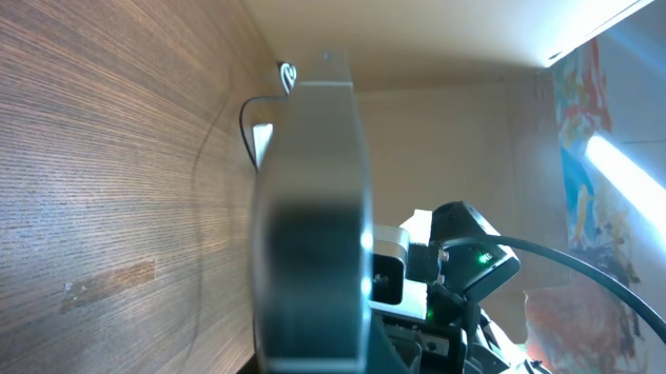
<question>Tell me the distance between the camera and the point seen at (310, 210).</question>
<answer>~2.0 inches</answer>
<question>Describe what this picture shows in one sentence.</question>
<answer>A tilted close-up view shows a blurry dark gripper part in front of a brown wood-grain surface, with black and white robotic equipment, a dark cable and a colourful mural on the right.</answer>
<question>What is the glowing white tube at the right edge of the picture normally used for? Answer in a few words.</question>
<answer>Lighting a room</answer>
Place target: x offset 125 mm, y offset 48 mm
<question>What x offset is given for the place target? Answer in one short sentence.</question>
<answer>The x offset for the place target is 125 mm.</answer>
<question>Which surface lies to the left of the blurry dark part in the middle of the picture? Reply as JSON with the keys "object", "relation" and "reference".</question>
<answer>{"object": "brown wood-grain surface", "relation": "left of", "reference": "blurry dark gripper part"}</answer>
